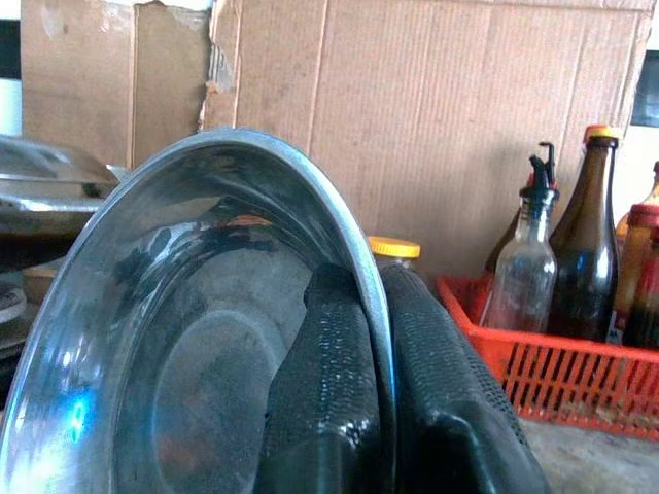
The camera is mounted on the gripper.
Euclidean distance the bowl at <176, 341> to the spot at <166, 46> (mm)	532
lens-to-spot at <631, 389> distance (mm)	335
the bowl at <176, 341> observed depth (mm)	164
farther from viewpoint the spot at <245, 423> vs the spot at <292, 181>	spot at <245, 423>
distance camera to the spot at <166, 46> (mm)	567
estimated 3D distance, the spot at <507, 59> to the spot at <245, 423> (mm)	520
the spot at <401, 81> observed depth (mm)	524
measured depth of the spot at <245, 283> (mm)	152
